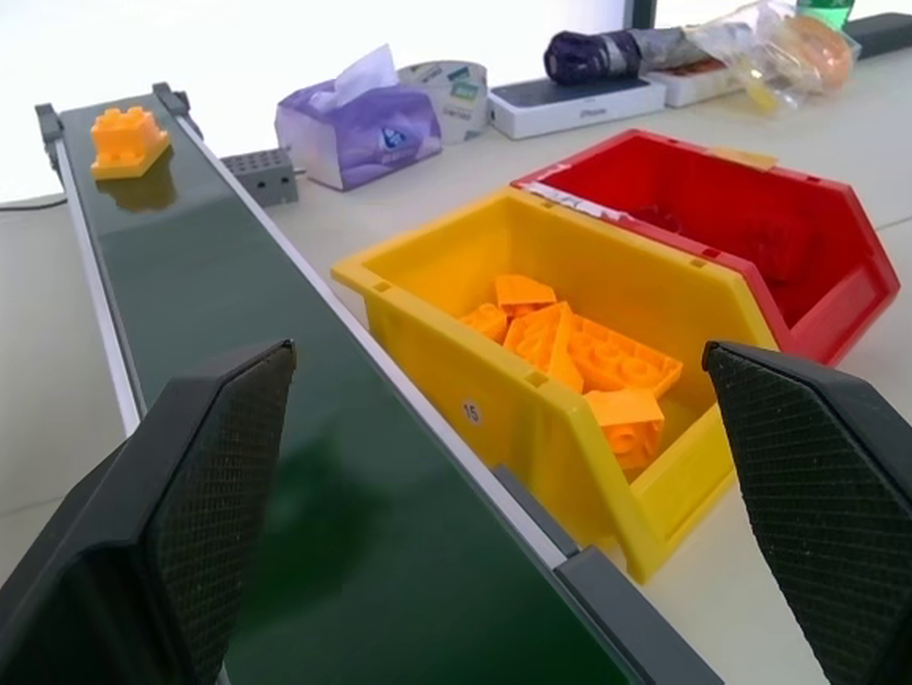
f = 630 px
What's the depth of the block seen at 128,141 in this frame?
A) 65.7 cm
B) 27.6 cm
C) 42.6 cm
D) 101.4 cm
C)

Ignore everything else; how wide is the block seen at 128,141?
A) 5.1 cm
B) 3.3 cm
A)

